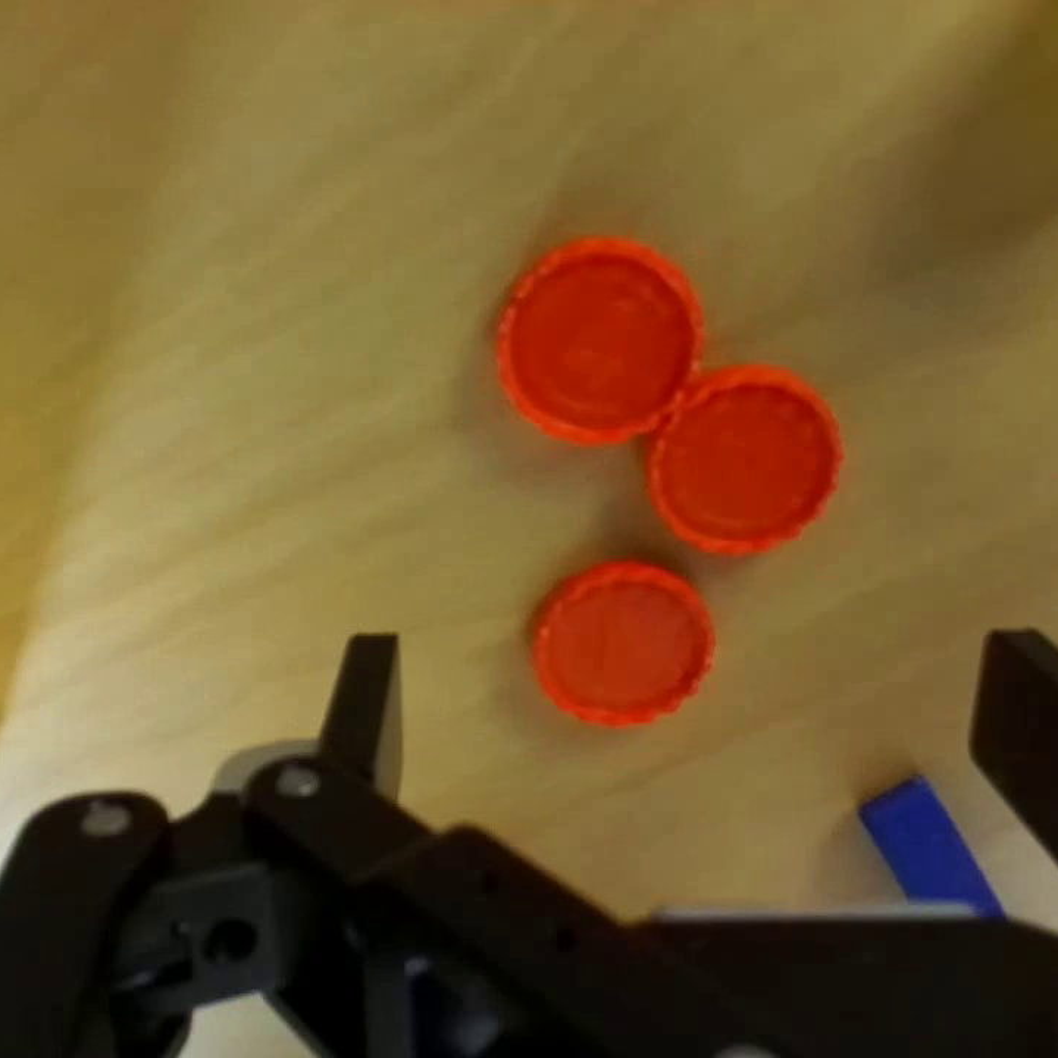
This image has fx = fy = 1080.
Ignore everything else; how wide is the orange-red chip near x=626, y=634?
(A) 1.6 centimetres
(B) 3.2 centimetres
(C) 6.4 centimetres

B

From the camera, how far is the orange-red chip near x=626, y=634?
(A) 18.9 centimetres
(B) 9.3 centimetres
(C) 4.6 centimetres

A

